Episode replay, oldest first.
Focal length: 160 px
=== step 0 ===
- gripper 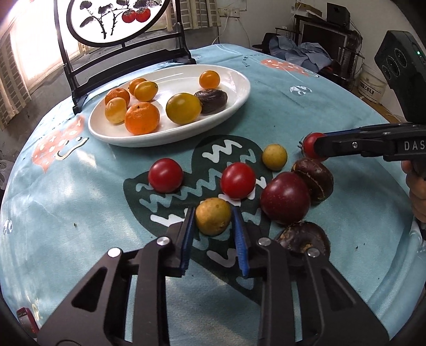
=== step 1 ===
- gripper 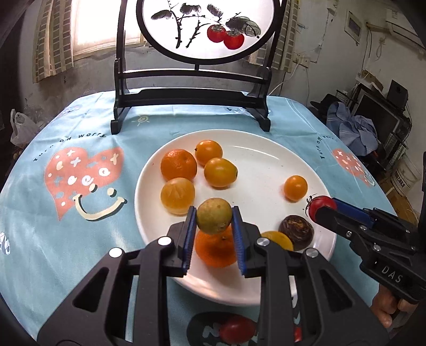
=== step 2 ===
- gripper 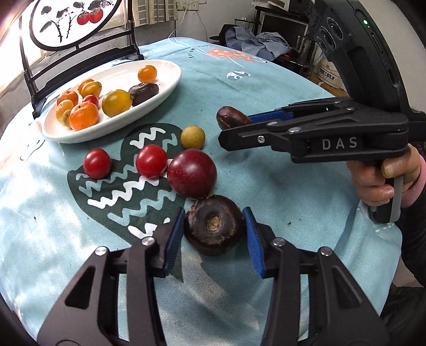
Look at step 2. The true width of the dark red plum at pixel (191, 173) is 1.5 inches.
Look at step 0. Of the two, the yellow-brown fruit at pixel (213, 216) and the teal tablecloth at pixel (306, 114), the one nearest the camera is the yellow-brown fruit.
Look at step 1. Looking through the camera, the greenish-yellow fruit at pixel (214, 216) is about 4.2 inches away.
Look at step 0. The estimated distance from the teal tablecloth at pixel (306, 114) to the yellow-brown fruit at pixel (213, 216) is 8.6 inches.
